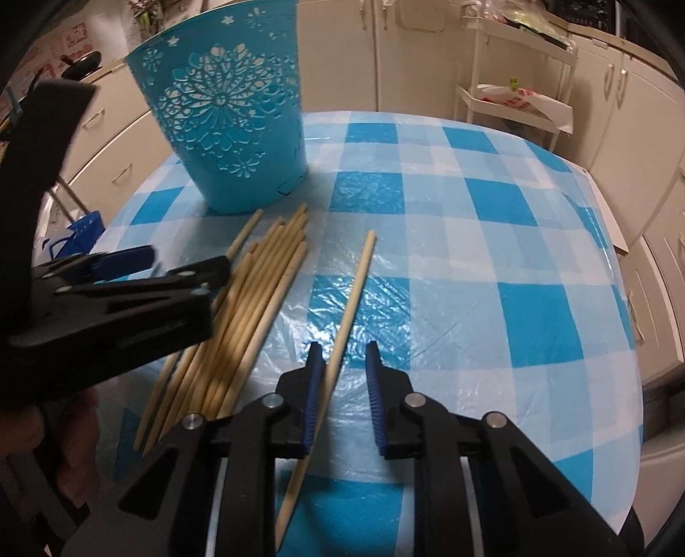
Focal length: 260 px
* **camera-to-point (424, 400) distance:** 7.3cm
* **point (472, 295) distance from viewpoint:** 14.1cm
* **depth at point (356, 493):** 8.9cm
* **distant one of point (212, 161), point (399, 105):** point (399, 105)
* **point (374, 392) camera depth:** 8.8cm
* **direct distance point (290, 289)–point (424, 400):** 10.4cm
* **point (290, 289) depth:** 15.5cm
